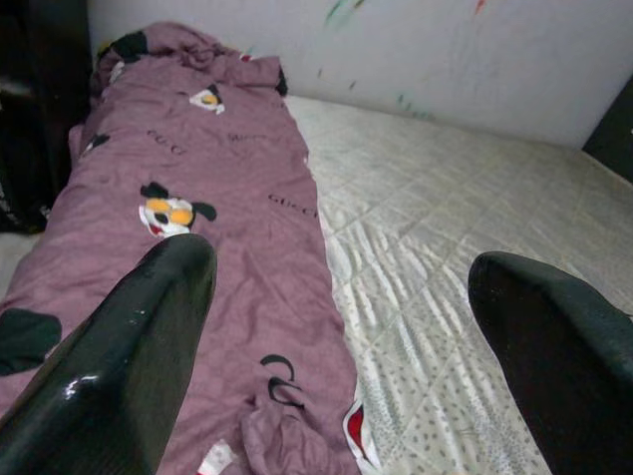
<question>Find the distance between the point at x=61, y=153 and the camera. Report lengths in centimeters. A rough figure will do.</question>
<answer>102 centimeters.</answer>
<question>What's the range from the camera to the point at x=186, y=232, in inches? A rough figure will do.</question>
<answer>25 inches.</answer>
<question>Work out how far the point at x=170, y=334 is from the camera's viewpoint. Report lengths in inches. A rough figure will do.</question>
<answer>3 inches.</answer>
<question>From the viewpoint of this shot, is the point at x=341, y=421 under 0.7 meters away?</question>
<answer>Yes.</answer>
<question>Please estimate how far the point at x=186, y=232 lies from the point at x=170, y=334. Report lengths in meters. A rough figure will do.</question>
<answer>0.58 meters.</answer>
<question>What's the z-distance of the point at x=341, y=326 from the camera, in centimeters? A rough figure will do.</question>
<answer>54 centimeters.</answer>
